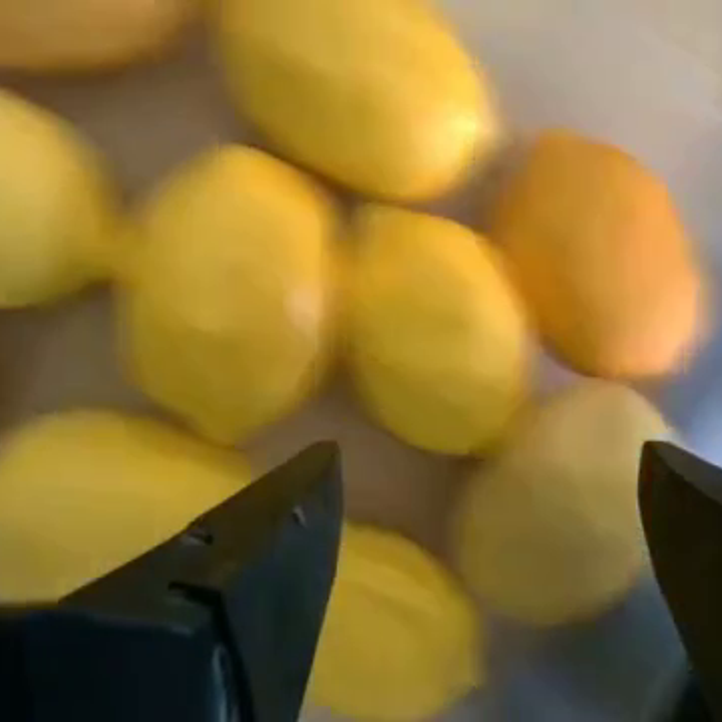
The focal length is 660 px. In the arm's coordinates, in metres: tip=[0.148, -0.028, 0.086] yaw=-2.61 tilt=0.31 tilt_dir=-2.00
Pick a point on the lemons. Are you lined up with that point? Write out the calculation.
Lemons: pixel (426, 329)
Going straight down, the gripper lands at: (422, 394)
Gap right in the picture ≈ 0.001 m
Gap up in the picture ≈ 0.016 m
Picture right, in the arm's axes = (cos(yaw), sin(yaw)) = (cos(-2.61), sin(-2.61)) = (-0.862, -0.507)
Picture up, in the arm's axes = (-sin(yaw), cos(yaw)) = (0.507, -0.862)
Move = gap right × picture right + gap up × picture up = 0.001 × (-0.862, -0.507) + 0.016 × (0.507, -0.862) = (0.007, -0.014) m
New position = tip + move = (0.148, -0.028) + (0.007, -0.014) = (0.155, -0.042) m
Distance to move = √(0.007² + (-0.014)²) = 0.016 m
Lined up (within 0.02 m)? 0.016 < 0.02, so yes
